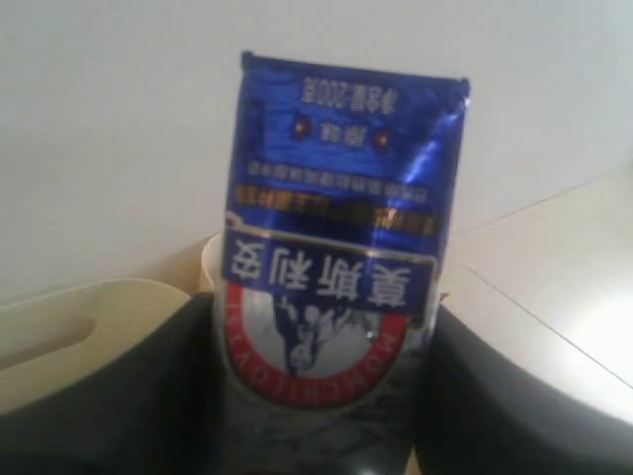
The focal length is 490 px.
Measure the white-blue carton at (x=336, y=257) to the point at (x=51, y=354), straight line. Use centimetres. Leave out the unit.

32

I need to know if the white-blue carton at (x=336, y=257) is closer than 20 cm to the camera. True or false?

True.

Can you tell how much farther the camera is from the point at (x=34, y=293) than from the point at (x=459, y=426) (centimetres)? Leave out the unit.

25

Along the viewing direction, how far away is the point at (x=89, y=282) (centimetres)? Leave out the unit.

35

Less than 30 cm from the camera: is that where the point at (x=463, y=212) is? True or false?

False.

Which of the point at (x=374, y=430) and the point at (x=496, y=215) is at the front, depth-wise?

point at (x=374, y=430)

